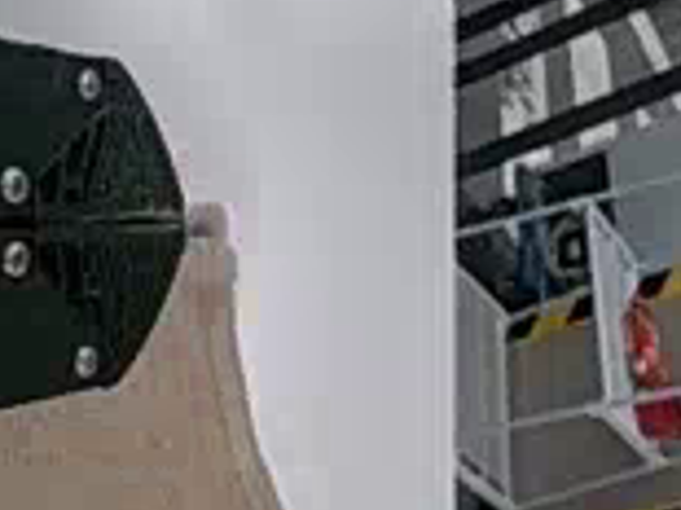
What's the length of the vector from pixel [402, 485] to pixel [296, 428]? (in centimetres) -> 8.4
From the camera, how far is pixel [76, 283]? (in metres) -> 0.189
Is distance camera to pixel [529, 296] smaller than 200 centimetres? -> no
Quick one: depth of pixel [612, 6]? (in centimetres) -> 225.3
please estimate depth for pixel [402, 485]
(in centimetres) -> 49.9
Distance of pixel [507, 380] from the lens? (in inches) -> 96.1
